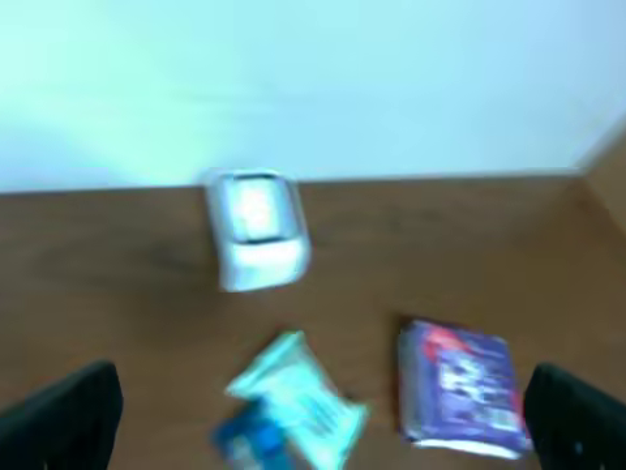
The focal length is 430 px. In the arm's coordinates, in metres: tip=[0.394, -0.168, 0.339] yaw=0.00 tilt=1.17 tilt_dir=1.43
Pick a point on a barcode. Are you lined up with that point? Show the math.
Barcode: at (504, 419)
Where the gripper would land if lowered vertically: below the image
Offset right in the image ≈ 0.302 m
Offset up in the image ≈ 0.101 m
Image right, in the arm's axes = (cos(yaw), sin(yaw)) = (cos(0.00), sin(0.00)) = (1.000, 0.000)
Image up, in the arm's axes = (-sin(yaw), cos(yaw)) = (0.000, 1.000)
Move = offset right × image right + offset up × image up = 0.302 × (1.000, 0.000) + 0.101 × (0.000, 1.000) = (0.302, 0.101) m
Target = tip + move = (0.394, -0.168) + (0.302, 0.101) = (0.696, -0.067) m
Length of the move = √(0.302² + 0.101²) = 0.318 m
Lined up (within 0.02 m)? 0.318 ≥ 0.02, so no
